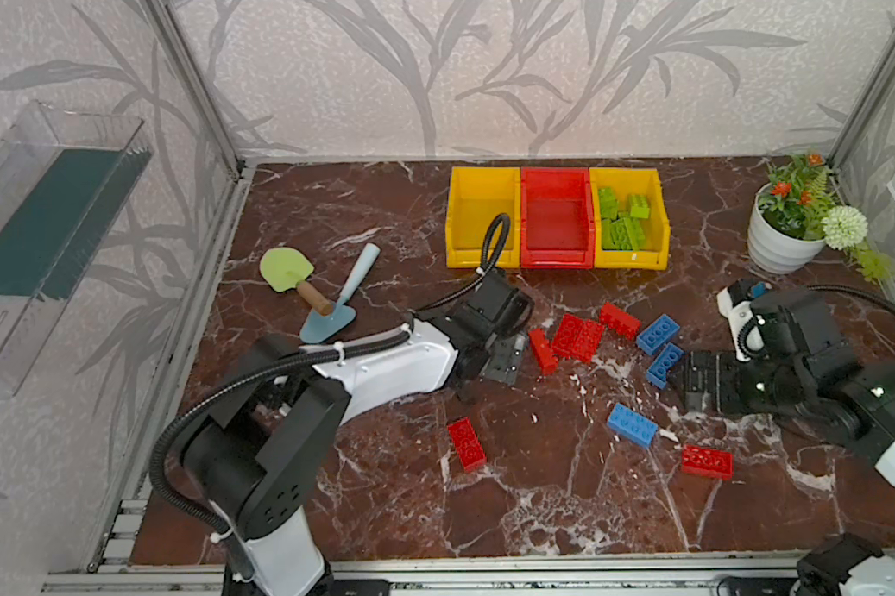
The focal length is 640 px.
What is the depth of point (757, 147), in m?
1.265
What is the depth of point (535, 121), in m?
1.210
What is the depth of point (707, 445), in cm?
88.5
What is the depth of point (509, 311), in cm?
75.2
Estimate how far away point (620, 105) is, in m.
1.184
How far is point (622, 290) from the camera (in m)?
1.048
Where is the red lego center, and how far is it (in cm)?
(576, 337), 96.8 cm
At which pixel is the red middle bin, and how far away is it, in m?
(557, 206), 1.194 m
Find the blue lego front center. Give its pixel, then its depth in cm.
(632, 424), 88.6 cm
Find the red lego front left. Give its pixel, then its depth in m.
(463, 435), 0.873 m
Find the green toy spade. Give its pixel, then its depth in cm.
(282, 267), 107.4 cm
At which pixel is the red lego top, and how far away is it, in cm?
(614, 317), 98.6 cm
